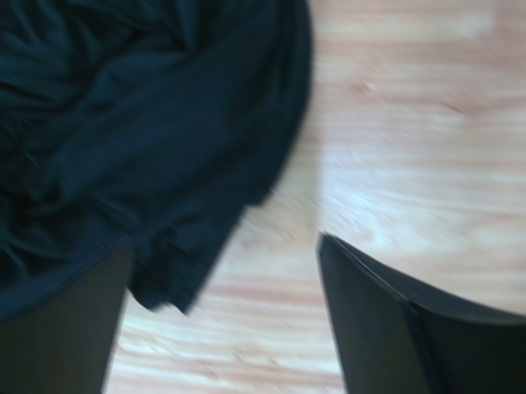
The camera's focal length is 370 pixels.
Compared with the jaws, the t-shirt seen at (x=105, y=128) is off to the left.
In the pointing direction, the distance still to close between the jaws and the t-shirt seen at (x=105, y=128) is 65 millimetres.
